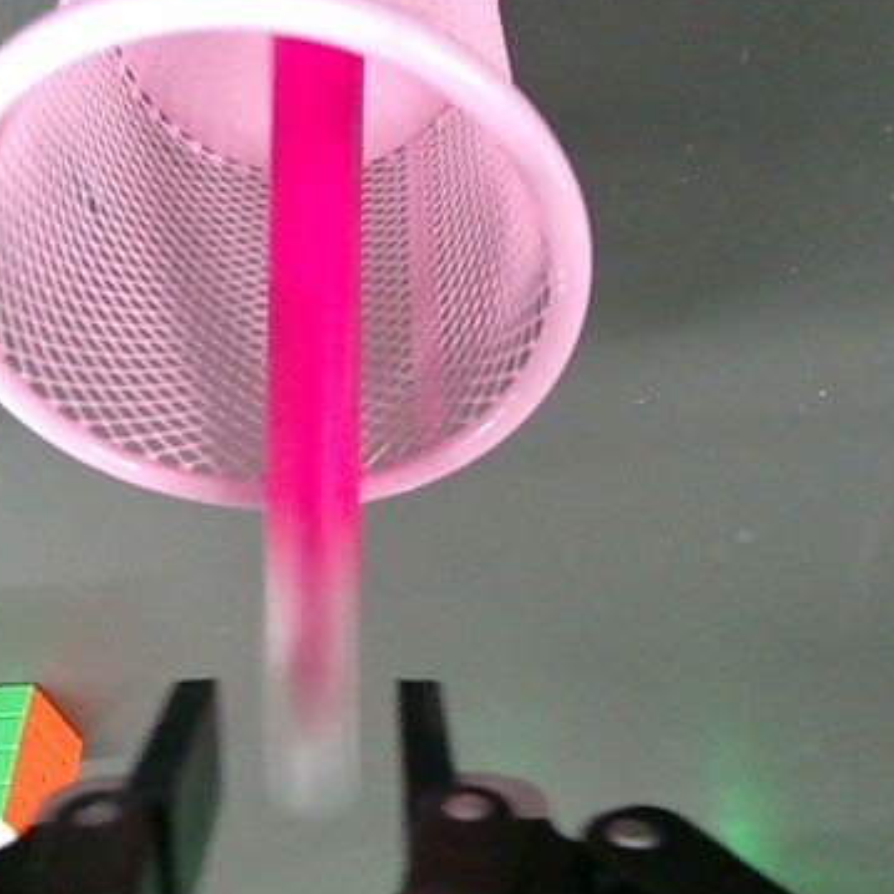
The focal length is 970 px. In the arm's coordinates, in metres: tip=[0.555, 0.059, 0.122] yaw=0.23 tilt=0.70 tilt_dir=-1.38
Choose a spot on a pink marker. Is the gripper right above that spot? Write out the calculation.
Pink marker: pixel (312, 305)
Going straight down, the gripper lands at: (338, 306)
Error right in the picture ≈ 0.005 m, after correcting for the viewing angle (in raw pixels, the point is left of the landing spot)
Error up in the picture ≈ 0.082 m
Picture right, in the arm's axes = (cos(yaw), sin(yaw)) = (cos(0.23), sin(0.23)) = (0.974, 0.228)
Picture up, in the arm's axes = (-sin(yaw), cos(yaw)) = (-0.228, 0.974)
Move = error right × picture right + error up × picture up = 0.005 × (0.974, 0.228) + 0.082 × (-0.228, 0.974) = (-0.014, 0.081) m
Target = tip + move = (0.555, 0.059) + (-0.014, 0.081) = (0.541, 0.140) m
Length of the move = √((-0.014)² + 0.081²) = 0.082 m
Lined up (within 0.02 m)? 0.082 ≥ 0.02, so no
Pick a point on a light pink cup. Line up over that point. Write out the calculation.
Light pink cup: pixel (13, 282)
Going straight down, the gripper lands at: (338, 306)
Error right in the picture ≈ -0.043 m
Error up in the picture ≈ 0.072 m
Picture right, in the arm's axes = (cos(yaw), sin(yaw)) = (cos(0.23), sin(0.23)) = (0.974, 0.228)
Picture up, in the arm's axes = (-sin(yaw), cos(yaw)) = (-0.228, 0.974)
Move = error right × picture right + error up × picture up = -0.043 × (0.974, 0.228) + 0.072 × (-0.228, 0.974) = (-0.058, 0.060) m
Target = tip + move = (0.555, 0.059) + (-0.058, 0.060) = (0.497, 0.119) m
Length of the move = √((-0.058)² + 0.060²) = 0.083 m
Lined up before the move (within 0.02 m)? 0.083 ≥ 0.02, so no
